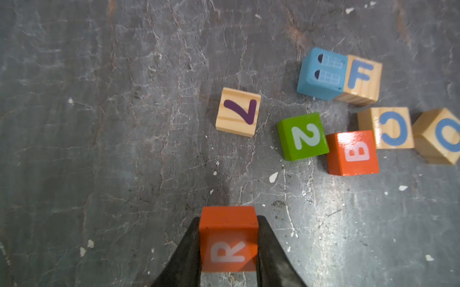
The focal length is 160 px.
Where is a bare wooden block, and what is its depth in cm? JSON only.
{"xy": [388, 121], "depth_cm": 12.3}
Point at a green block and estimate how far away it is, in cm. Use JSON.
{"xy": [301, 132], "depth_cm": 11.8}
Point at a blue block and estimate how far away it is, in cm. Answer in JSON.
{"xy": [323, 71], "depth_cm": 12.1}
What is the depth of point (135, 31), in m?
0.141
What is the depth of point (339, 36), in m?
0.146
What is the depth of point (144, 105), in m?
0.133
